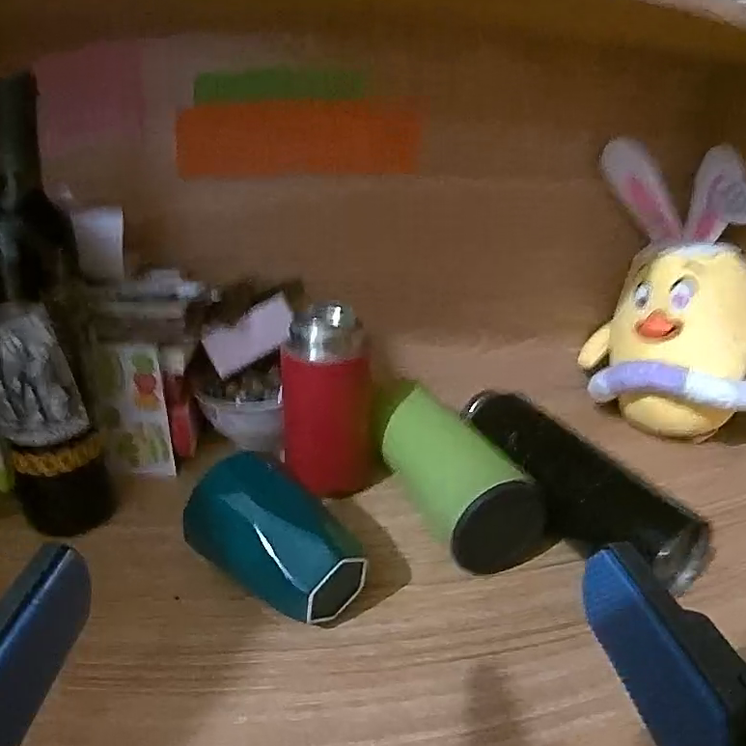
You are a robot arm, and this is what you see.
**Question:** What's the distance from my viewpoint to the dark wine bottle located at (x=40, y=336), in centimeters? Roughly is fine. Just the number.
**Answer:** 31

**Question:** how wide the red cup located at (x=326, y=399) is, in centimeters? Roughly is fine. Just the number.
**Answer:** 6

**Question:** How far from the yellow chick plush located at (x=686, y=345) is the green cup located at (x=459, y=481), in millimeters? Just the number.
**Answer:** 255

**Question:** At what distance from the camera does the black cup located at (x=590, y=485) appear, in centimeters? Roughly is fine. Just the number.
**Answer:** 33

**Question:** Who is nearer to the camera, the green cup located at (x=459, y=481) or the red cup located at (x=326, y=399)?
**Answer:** green cup

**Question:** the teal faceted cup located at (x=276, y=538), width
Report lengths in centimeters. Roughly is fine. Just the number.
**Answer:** 6

